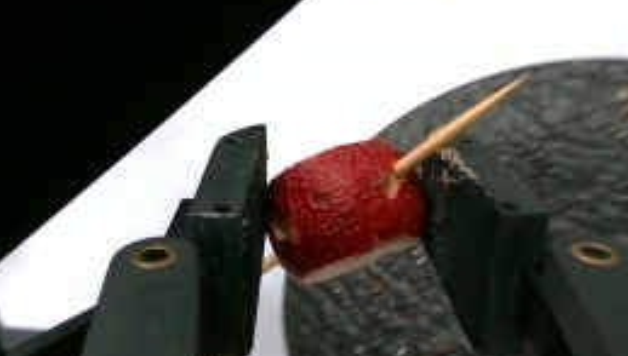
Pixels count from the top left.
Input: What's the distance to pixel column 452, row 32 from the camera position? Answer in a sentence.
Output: Relative to the camera, pixel column 452, row 32 sits at a depth of 15.3in.
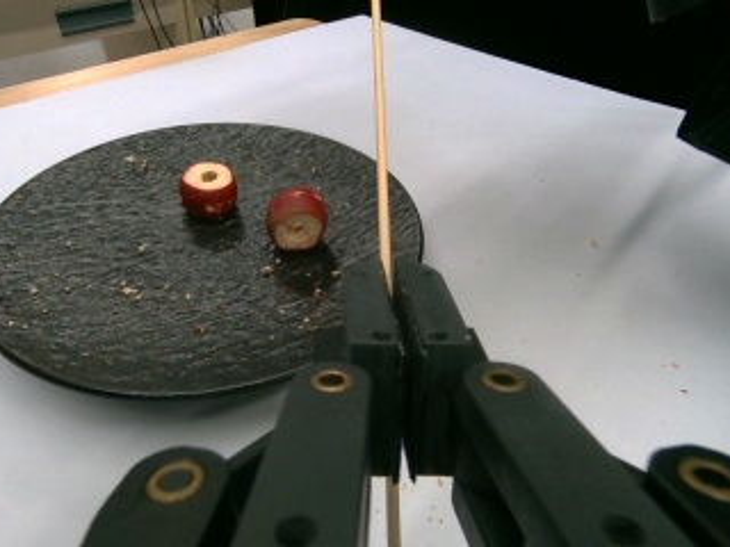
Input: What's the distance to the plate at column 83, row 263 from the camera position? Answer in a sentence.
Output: Relative to the camera, the plate at column 83, row 263 sits at a depth of 8.8in.
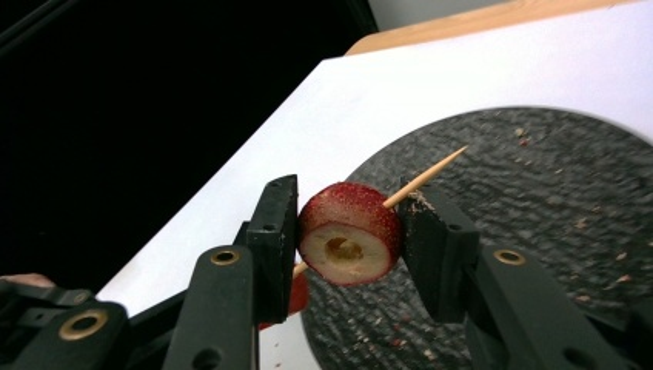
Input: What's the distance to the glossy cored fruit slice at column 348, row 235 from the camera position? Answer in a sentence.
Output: Relative to the camera, the glossy cored fruit slice at column 348, row 235 sits at a depth of 3.6in.
